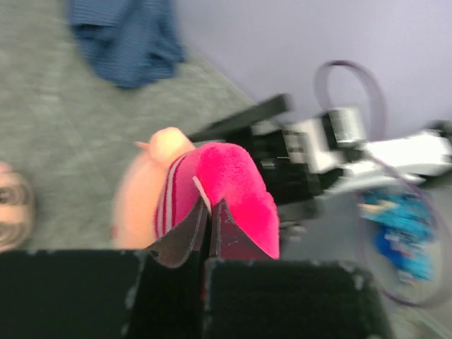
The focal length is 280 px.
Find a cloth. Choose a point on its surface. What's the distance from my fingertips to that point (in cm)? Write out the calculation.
Where the fingertips would meet: pixel (214, 204), depth ≈ 14.9 cm
Cloth: pixel (126, 38), depth ≈ 57.2 cm
Ahead = object depth - fingertip depth = 57.2 - 14.9 = 42.3 cm
Right of the fingertips ≈ -20.1 cm
Down from the fingertips ≈ -29.5 cm
Total distance = √(ahead² + right² + down²) = √(42.3² + (-20.1)² + (-29.5)²) = 55.3 cm
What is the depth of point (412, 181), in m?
0.500
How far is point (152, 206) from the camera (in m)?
0.176
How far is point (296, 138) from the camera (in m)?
0.316
